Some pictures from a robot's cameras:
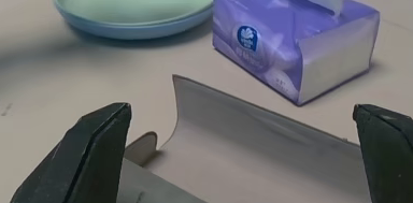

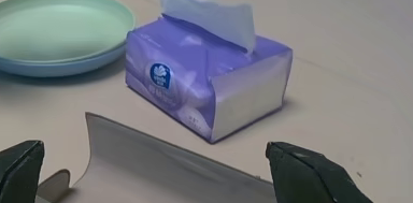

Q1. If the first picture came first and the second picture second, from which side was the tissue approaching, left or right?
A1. Right

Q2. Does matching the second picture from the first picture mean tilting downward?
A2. No

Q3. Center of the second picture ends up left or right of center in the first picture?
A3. Right

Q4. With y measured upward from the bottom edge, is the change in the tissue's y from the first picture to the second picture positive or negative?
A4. Negative

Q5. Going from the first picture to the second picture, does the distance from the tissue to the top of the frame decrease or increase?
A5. Increase

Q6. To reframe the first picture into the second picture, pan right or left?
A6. Right

